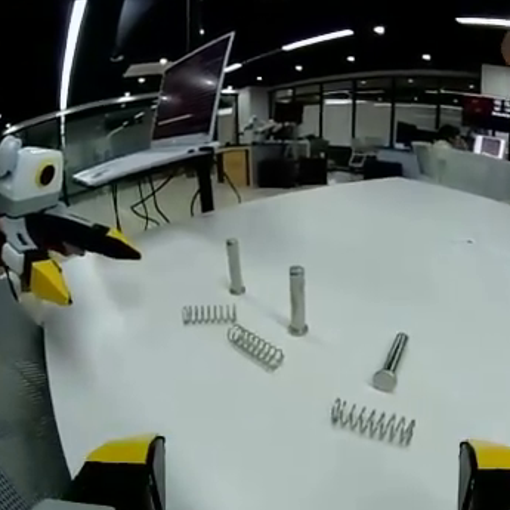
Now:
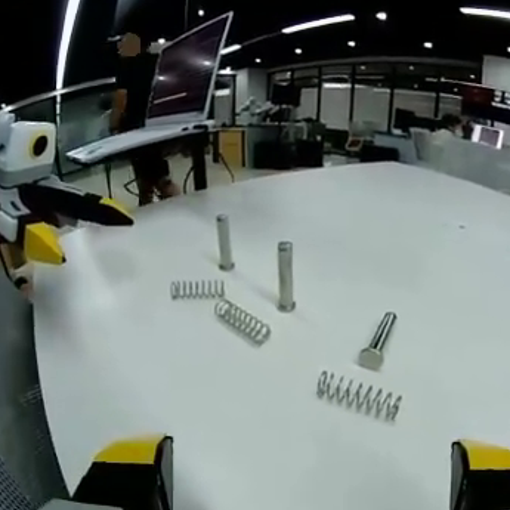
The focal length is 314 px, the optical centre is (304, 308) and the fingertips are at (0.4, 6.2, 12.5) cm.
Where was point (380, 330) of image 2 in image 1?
[392, 351]
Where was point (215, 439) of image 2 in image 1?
[228, 464]
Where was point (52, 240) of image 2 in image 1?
[58, 279]
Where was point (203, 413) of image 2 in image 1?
[216, 438]
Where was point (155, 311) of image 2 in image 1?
[167, 336]
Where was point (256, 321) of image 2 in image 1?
[269, 346]
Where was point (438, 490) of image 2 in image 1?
[446, 497]
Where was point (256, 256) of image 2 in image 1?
[266, 278]
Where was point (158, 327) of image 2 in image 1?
[170, 353]
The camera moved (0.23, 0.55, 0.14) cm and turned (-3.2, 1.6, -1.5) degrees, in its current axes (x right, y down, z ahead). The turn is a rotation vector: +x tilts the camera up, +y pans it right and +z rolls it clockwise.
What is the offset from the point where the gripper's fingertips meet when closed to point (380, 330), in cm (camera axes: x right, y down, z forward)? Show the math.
Same point in image 1: (392, 351)
Lens distortion: small
With the camera's turn undone = (392, 351) rotated by (3.2, -1.6, 1.5) degrees = (381, 335)
Disparity in y = 335 − 330 = 5 px, too small to triangulate
Estimated depth ≈ 23.8 cm
Right of the camera = (x − centre x) × depth ÷ focal length = (380 − 304) × 23.8 ÷ 314 = 5.8 cm
Down from the camera = (y − centre y) × depth ÷ focal length = (330 − 308) × 23.8 ÷ 314 = 1.7 cm
Offset = (right, down, depth) − fingertips = (5.8, 1.7, 23.8) − (0.4, 6.2, 12.5) = (5.4, -4.5, 11.3) cm
Between the fingers? no
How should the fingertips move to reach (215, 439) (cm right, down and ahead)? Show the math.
Same point in image 1: (228, 464)
Lens distortion: too large to triangulate
Estimated depth ≈ 16.1 cm
Right of the camera ≈ -5.0 cm
Down from the camera ≈ 7.4 cm
Offset = (right, down, depth) − fingertips = (-5.0, 7.4, 16.1) − (0.4, 6.2, 12.5) = (-5.4, 1.2, 3.6) cm
Between the fingers? no
